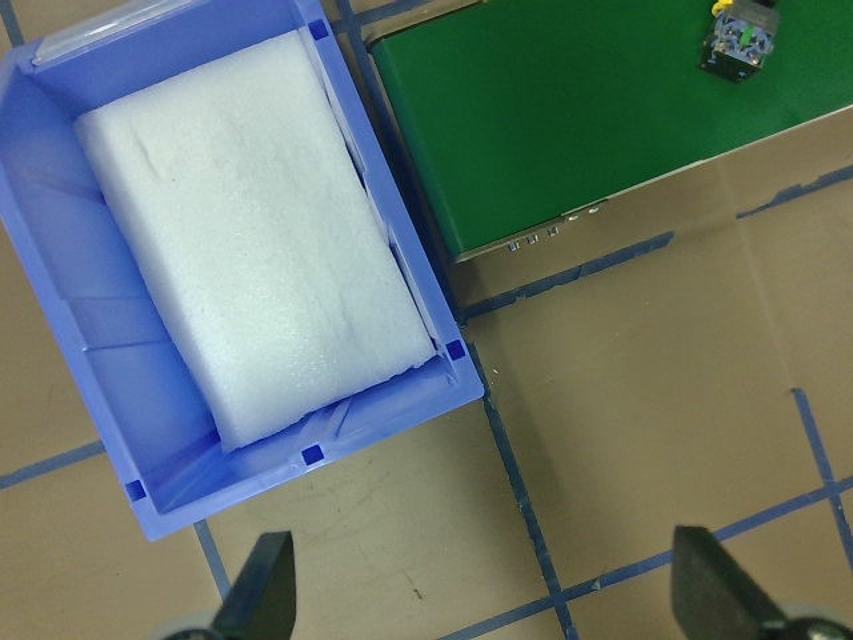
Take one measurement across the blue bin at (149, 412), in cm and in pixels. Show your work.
Actual span ≈ 20.3 cm
Opposite edges: (44, 311), (385, 166)
Span in the image = sqrt((385 - 44)^2 + (311 - 166)^2) = 371 px
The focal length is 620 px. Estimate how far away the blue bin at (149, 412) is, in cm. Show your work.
Depth = focal length * actual span / span in the image = 620 * 20.3 / 371 = 33.9 cm
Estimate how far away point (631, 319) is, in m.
0.485
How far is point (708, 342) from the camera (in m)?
0.489
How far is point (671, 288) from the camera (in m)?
0.486
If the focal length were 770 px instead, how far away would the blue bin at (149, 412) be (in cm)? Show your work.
Depth = focal length * actual span / span in the image = 770 * 20.3 / 371 = 42.1 cm
